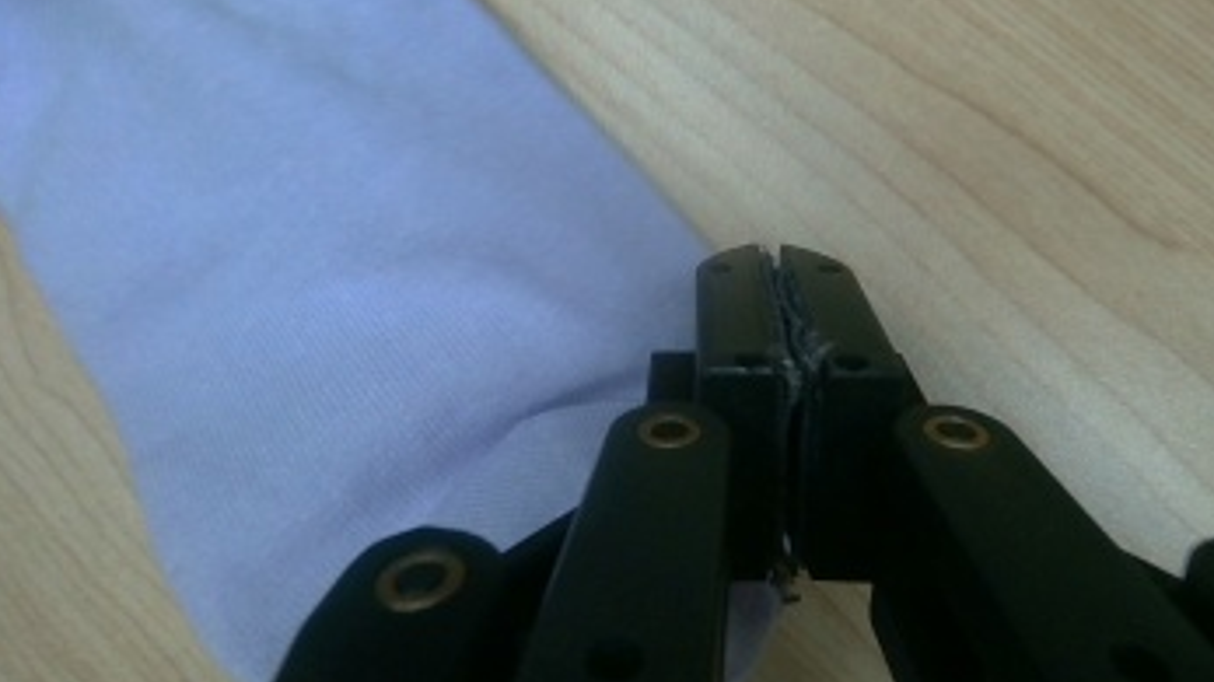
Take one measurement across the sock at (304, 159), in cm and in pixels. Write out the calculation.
True size ≈ 8.3 cm
Endpoints: (54, 307), (510, 39)
Size in the image = √((510 - 54)² + (307 - 39)²) = 529 px
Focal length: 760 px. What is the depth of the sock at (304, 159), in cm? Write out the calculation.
Depth = focal length · true size / size in the image = 760 · 8.3 / 529 = 11.9 cm
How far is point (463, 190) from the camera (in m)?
0.123
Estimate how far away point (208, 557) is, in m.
0.107
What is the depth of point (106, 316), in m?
0.117
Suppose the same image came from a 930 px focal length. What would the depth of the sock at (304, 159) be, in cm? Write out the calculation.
Depth = focal length · true size / size in the image = 930 · 8.3 / 529 = 14.6 cm
